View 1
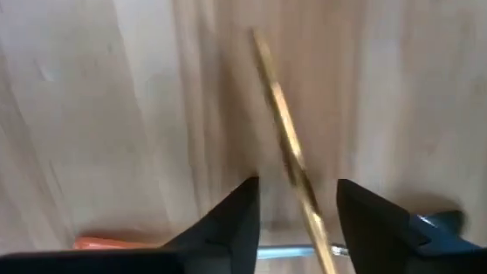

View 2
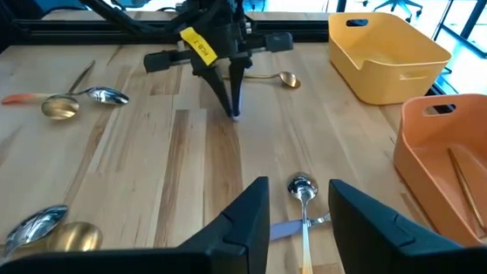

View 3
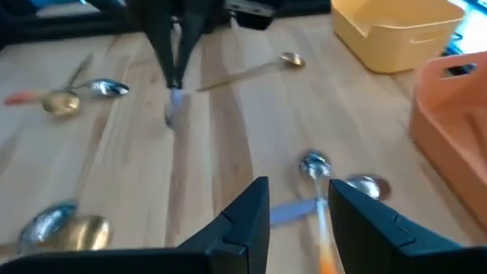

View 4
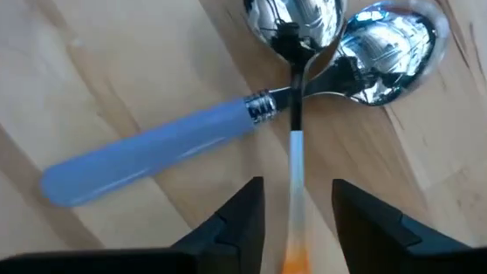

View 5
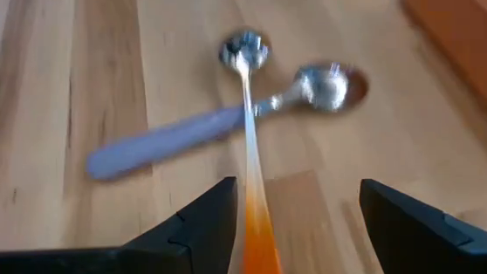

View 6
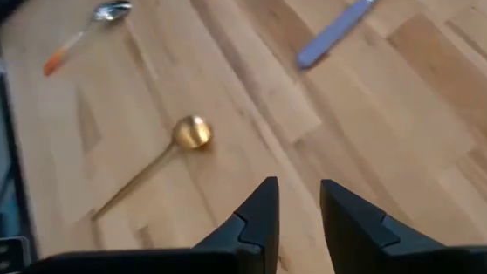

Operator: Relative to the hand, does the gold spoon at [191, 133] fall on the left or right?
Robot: left
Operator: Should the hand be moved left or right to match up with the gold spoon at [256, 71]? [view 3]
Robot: Left, I think.
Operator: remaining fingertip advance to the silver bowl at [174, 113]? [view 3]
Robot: Something like 10.5 inches.
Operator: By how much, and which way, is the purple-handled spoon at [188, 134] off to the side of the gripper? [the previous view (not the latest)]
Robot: It comes to 2.3 inches to the left.
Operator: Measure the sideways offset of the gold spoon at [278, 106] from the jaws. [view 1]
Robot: 0.4 inches to the left or so.
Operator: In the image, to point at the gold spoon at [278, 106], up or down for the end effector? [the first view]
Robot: Up, toward the gold spoon at [278, 106].
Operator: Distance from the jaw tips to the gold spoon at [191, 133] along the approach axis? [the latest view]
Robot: Something like 7.1 inches.
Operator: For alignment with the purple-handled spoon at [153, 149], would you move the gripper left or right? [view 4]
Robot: My answer: left.
